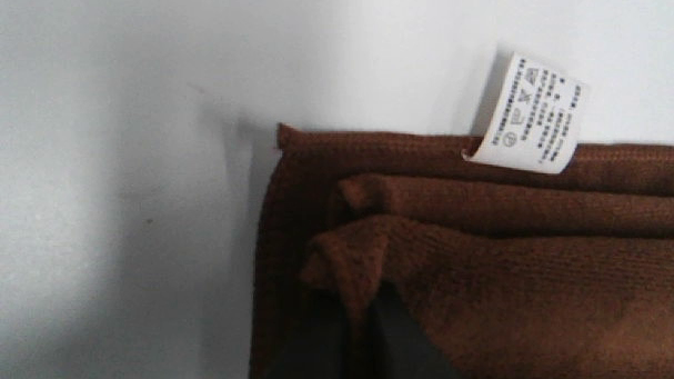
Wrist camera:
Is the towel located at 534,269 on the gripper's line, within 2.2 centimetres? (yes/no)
No.

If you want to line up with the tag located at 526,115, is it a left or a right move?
Right.

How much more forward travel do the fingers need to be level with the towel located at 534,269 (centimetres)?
1.1 centimetres.

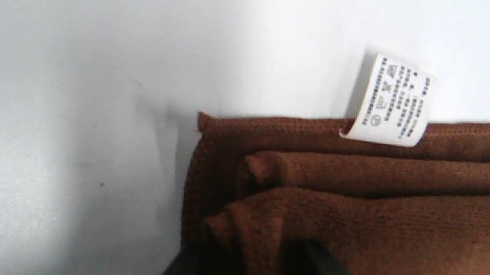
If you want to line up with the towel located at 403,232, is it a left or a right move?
Right.

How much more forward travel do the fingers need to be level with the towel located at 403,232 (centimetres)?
0.8 centimetres.

